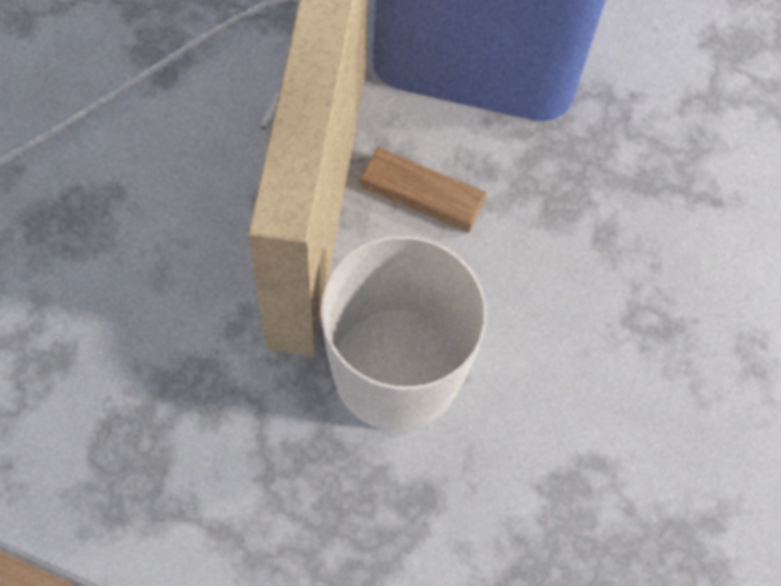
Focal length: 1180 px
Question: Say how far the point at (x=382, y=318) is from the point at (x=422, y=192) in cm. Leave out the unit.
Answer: 6.7

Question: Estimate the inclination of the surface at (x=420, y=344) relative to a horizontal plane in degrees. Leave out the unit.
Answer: 0

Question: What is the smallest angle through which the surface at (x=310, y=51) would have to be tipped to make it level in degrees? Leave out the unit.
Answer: 0

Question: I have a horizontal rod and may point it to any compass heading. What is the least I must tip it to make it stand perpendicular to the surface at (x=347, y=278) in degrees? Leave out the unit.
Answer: 3

